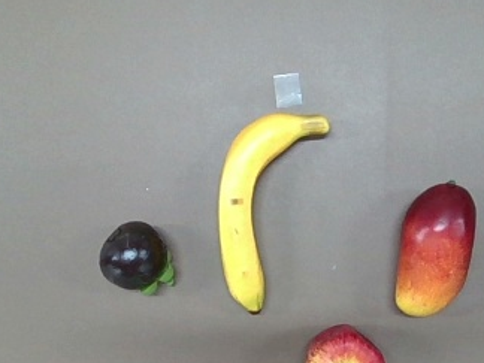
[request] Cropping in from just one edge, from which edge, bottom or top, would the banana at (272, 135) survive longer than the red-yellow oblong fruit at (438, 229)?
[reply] bottom
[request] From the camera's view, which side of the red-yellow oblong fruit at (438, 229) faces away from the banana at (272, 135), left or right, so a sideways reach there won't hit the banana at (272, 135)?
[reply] right
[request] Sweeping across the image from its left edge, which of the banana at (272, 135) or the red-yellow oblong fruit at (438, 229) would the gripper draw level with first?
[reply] the banana
